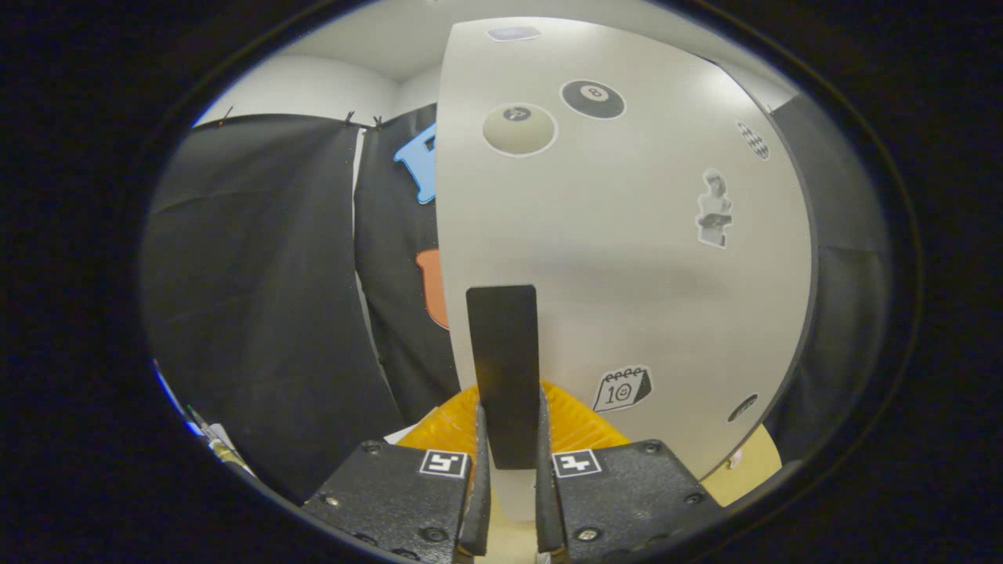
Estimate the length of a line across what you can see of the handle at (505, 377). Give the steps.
Physical size ≈ 3.1 cm
Edges: (476, 379), (539, 376)
Apparent size = sqrt((539 - 476)^2 + (379 - 376)^2) = 63 px
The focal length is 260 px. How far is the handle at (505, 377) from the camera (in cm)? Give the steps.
Distance from the camera = focal length * physical size / apparent size = 260 * 3.1 / 63 = 12.8 cm
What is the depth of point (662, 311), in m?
0.160
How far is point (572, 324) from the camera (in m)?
0.167
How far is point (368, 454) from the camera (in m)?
0.061
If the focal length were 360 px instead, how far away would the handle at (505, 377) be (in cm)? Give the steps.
Distance from the camera = focal length * physical size / apparent size = 360 * 3.1 / 63 = 17.7 cm
